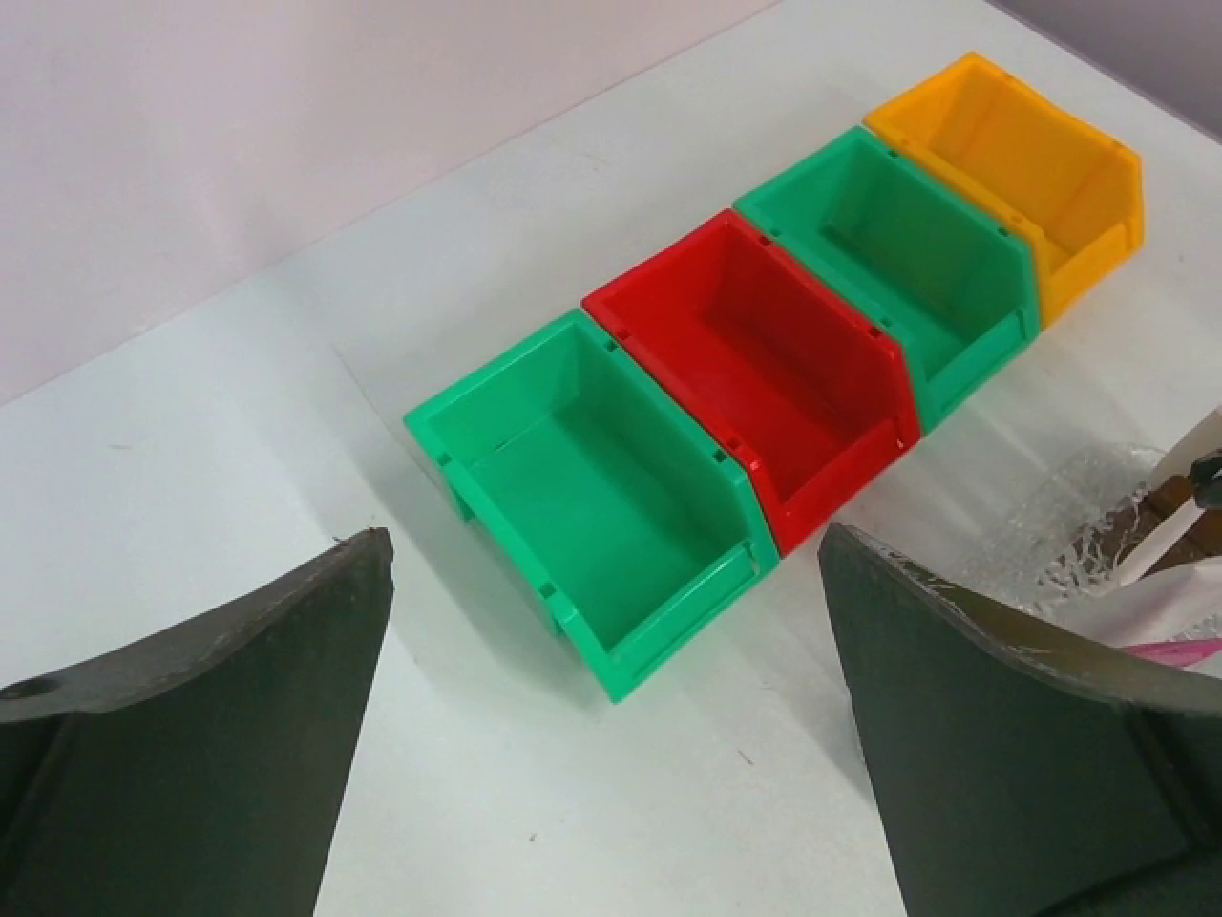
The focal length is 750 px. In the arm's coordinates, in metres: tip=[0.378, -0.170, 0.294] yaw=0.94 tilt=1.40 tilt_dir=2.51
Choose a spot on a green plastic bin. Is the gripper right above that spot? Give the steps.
Green plastic bin: at (631, 524)
Spot straight below the gripper: (623, 761)
Gap right in the picture ≈ 0.006 m
Gap up in the picture ≈ 0.136 m
Picture right, in the arm's axes = (cos(yaw), sin(yaw)) = (cos(0.94), sin(0.94)) = (0.590, 0.808)
Picture up, in the arm's axes = (-sin(yaw), cos(yaw)) = (-0.808, 0.590)
Move = gap right × picture right + gap up × picture up = 0.006 × (0.590, 0.808) + 0.136 × (-0.808, 0.590) = (-0.106, 0.085) m
New position = tip + move = (0.378, -0.170) + (-0.106, 0.085) = (0.272, -0.085) m
Distance to move = √((-0.106)² + 0.085²) = 0.136 m
Lined up (within 0.02 m)? 0.136 ≥ 0.02, so no
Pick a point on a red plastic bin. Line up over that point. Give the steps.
Red plastic bin: at (778, 367)
Spot straight below the gripper: (623, 761)
Gap right in the picture ≈ 0.109 m
Gap up in the picture ≈ 0.249 m
Picture right, in the arm's axes = (cos(yaw), sin(yaw)) = (cos(0.94), sin(0.94)) = (0.590, 0.808)
Picture up, in the arm's axes = (-sin(yaw), cos(yaw)) = (-0.808, 0.590)
Move = gap right × picture right + gap up × picture up = 0.109 × (0.590, 0.808) + 0.249 × (-0.808, 0.590) = (-0.137, 0.235) m
New position = tip + move = (0.378, -0.170) + (-0.137, 0.235) = (0.241, 0.065) m
Distance to move = √((-0.137)² + 0.235²) = 0.272 m
Lined up before the move (within 0.02 m)? 0.272 ≥ 0.02, so no
